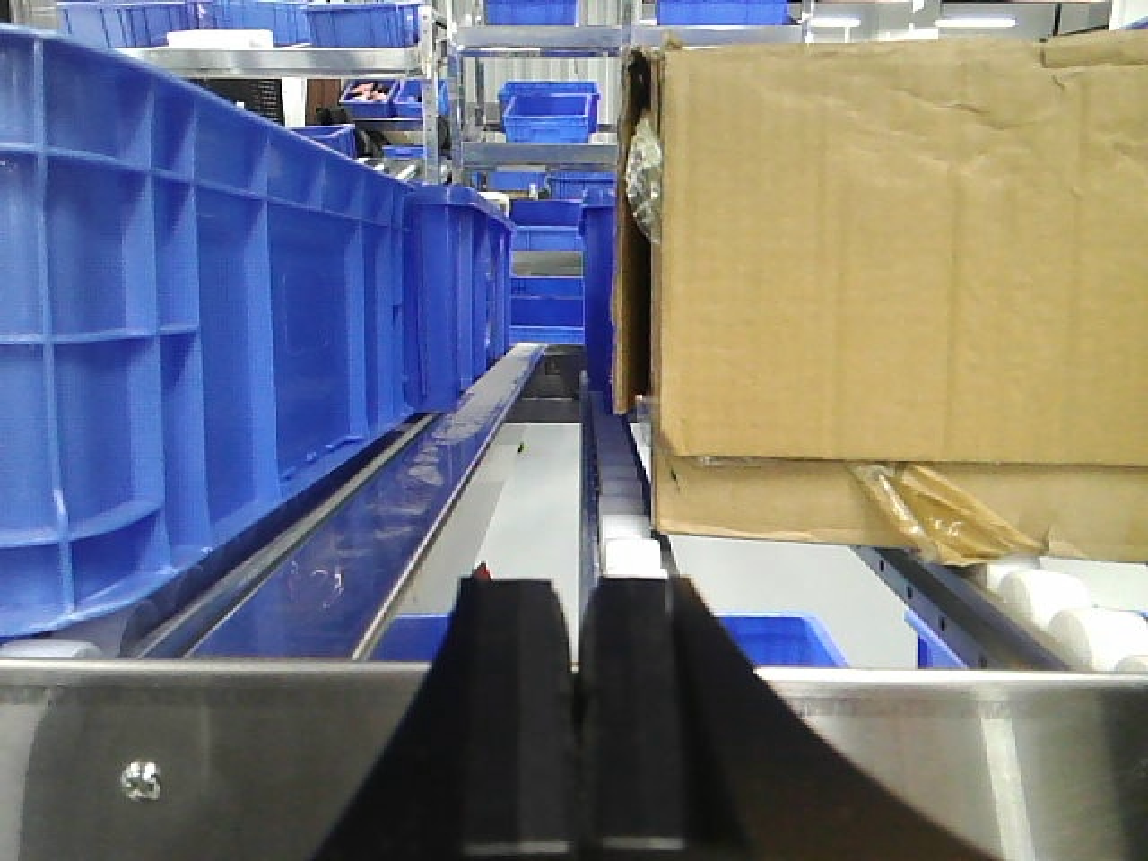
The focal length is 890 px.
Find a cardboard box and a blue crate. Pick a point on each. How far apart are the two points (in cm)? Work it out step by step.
Cardboard box: pixel (878, 269), depth ~ 33.1 cm
Blue crate: pixel (198, 305), depth ~ 29.8 cm
Offset across the image ~ 23.7 cm
Depth offset = 33.1 - 29.8 = 3.3 cm
Straight-line distance = sqrt(offset across the image**2 + depth offset**2) = sqrt(23.7**2 + 3.3**2) = 23.9 cm
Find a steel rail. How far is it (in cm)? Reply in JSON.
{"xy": [180, 756], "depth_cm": 21.4}
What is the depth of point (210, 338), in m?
0.319
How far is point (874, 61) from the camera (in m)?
0.325
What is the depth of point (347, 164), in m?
0.459
